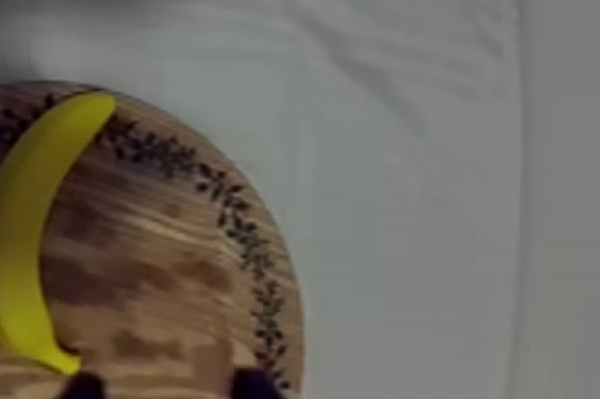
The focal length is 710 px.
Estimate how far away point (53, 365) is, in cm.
36.4
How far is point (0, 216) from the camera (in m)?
0.33
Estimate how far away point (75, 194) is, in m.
0.37
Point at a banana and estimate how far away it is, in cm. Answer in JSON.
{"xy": [26, 184], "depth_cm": 32.8}
